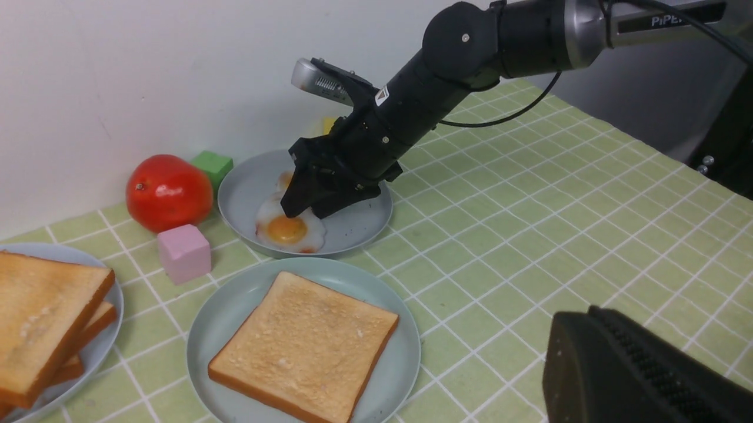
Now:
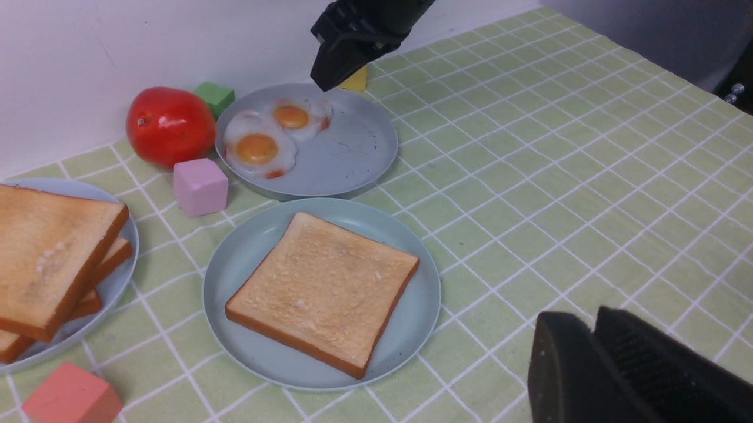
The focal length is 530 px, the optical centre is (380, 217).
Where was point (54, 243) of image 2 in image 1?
[39, 308]
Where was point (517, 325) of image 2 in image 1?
[497, 388]
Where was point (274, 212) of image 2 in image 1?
[257, 272]
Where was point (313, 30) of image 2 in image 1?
moved
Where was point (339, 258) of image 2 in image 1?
[321, 320]
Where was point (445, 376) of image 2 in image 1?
out of view
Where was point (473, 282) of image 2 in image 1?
[454, 344]
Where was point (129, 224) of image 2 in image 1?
[115, 289]
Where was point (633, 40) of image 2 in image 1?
[604, 109]
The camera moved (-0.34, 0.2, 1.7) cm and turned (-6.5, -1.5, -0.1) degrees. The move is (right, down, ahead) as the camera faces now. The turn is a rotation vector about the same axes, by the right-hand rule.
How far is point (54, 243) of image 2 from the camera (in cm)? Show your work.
Match in image 1: (39, 308)
Lens distortion: small
Corrected for the turn = (39, 308) rotated by (6.5, 1.5, 0.1) degrees = (62, 245)
Parallax in x = 62 - 54 = 8 px, too small to triangulate
Estimated depth ≈ 40.2 cm
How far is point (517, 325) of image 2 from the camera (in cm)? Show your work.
Match in image 1: (497, 388)
Lens distortion: small
Corrected for the turn = (497, 388) rotated by (6.5, 1.5, 0.1) degrees = (508, 325)
Parallax in x = 508 - 517 = -9 px, too small to triangulate
Estimated depth ≈ 46.2 cm
